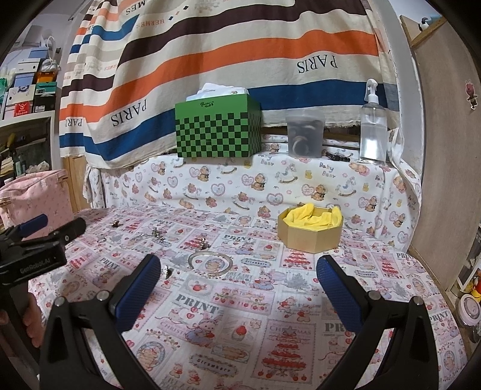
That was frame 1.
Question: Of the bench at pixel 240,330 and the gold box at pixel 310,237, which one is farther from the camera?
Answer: The gold box.

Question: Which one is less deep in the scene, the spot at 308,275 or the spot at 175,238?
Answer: The spot at 308,275 is nearer.

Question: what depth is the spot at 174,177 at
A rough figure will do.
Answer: It's 45 cm away.

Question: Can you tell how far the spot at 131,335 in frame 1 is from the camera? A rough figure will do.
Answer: The depth is 13 cm.

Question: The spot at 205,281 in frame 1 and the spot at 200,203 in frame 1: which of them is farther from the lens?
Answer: The spot at 200,203 in frame 1, it's more distant.

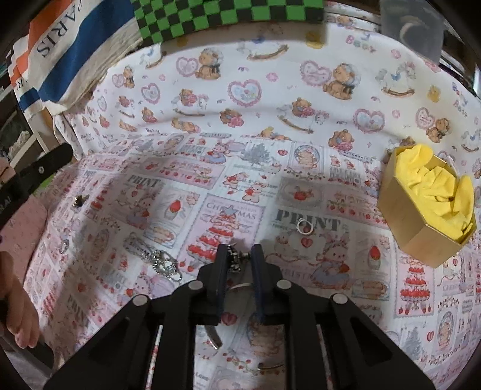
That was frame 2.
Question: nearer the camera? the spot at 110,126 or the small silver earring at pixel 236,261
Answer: It looks like the small silver earring at pixel 236,261 is nearer.

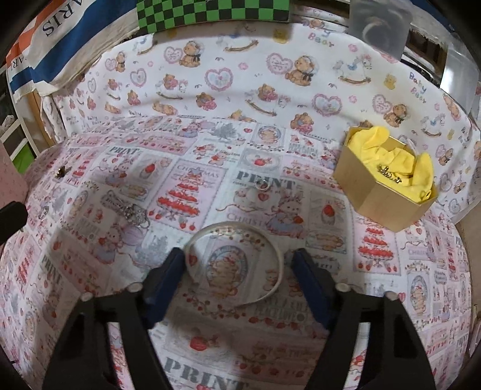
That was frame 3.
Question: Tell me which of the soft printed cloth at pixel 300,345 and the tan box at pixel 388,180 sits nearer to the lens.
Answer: The soft printed cloth is closer to the camera.

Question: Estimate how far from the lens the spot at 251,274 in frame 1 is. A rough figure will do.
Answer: Approximately 24 cm.

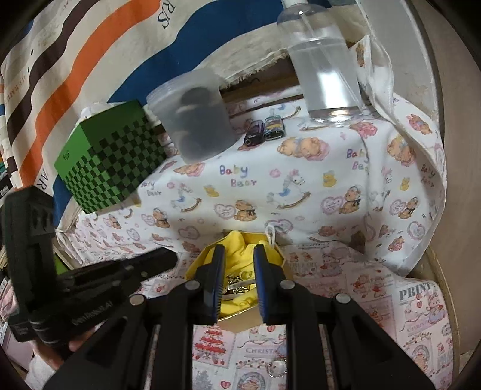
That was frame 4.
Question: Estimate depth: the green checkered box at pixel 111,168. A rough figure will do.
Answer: Roughly 20 cm from the viewpoint.

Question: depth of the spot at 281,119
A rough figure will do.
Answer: Maybe 21 cm.

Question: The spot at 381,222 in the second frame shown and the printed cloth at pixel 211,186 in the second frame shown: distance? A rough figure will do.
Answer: About 16 cm.

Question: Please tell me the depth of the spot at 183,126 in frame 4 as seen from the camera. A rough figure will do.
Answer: About 19 cm from the camera.

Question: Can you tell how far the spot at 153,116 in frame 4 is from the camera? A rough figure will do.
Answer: Close to 27 cm.

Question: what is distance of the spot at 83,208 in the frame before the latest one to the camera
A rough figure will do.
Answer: 14 cm from the camera.

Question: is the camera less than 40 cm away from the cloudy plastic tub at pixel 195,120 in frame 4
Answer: yes

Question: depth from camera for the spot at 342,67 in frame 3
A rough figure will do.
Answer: The spot at 342,67 in frame 3 sits about 13 cm away.

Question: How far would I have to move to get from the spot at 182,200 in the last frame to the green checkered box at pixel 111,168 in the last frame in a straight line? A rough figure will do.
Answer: Approximately 11 cm.

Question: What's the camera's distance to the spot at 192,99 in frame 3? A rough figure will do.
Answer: The depth is 22 cm.

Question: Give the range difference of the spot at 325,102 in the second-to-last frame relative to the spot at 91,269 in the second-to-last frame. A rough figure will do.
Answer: 7 cm behind.

